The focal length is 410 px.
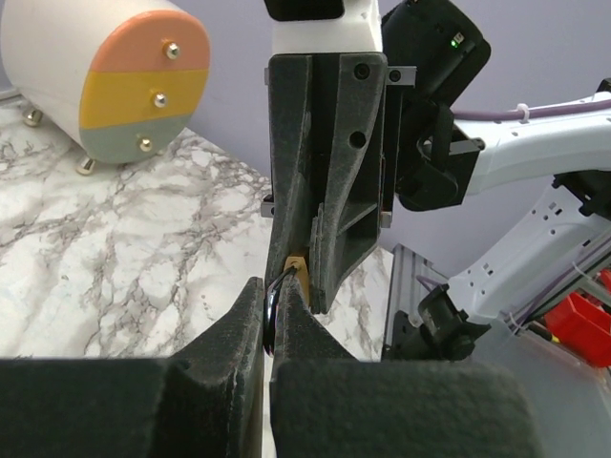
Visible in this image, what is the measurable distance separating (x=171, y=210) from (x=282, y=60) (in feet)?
1.57

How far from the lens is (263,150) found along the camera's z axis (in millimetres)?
863

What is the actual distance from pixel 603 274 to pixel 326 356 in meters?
1.63

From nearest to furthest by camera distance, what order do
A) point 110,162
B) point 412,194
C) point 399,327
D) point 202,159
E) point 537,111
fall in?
point 412,194, point 537,111, point 110,162, point 399,327, point 202,159

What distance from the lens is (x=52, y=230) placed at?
0.51 metres

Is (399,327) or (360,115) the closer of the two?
(360,115)

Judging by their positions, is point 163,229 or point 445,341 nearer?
point 445,341

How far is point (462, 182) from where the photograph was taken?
0.34m

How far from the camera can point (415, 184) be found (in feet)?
1.04

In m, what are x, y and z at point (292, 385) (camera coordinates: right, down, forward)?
(-0.001, 0.013, 0.033)

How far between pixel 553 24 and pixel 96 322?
76.5cm

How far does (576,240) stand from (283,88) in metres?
0.41

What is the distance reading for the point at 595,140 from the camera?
36.7cm

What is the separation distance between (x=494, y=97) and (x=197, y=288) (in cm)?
58.1

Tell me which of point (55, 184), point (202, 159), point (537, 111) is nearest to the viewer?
point (537, 111)

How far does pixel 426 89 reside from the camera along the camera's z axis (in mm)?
285

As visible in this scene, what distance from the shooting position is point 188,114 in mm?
687

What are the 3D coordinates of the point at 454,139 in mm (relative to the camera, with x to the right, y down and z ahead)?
(122, -73, 341)

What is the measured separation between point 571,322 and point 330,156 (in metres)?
0.94

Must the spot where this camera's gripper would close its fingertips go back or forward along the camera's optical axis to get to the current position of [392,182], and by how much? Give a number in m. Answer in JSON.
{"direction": "forward", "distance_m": 0.086}

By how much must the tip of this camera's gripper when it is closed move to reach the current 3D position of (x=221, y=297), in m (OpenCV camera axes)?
(-0.105, 0.073, 0.414)

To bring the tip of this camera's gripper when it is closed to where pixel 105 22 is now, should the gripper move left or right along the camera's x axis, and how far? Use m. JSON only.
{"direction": "left", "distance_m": 0.225}

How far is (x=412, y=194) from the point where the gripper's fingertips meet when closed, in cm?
20.3

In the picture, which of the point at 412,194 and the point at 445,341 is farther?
the point at 445,341

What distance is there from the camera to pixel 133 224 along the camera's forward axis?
0.58m

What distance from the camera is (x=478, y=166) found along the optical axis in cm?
33.9

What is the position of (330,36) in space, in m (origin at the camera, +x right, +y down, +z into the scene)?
(0.013, -0.098, 0.212)
